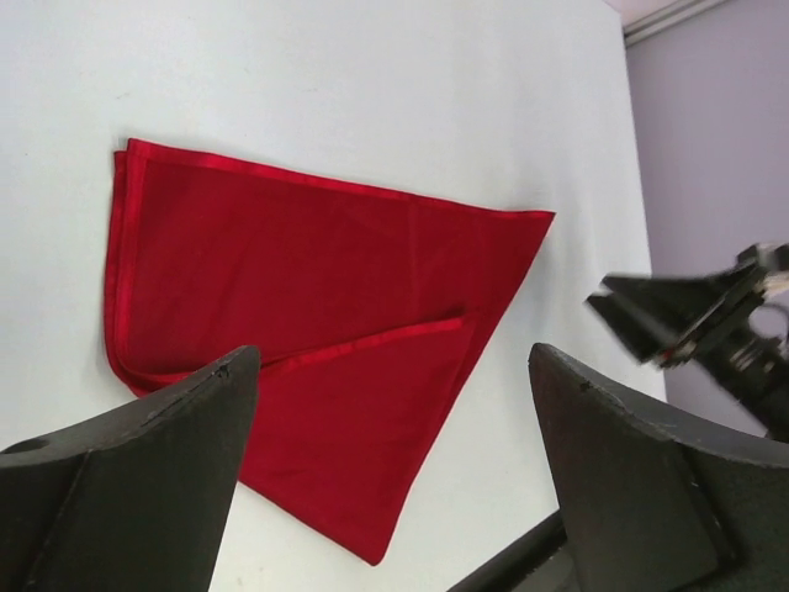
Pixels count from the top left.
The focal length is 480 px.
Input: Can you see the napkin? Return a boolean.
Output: true
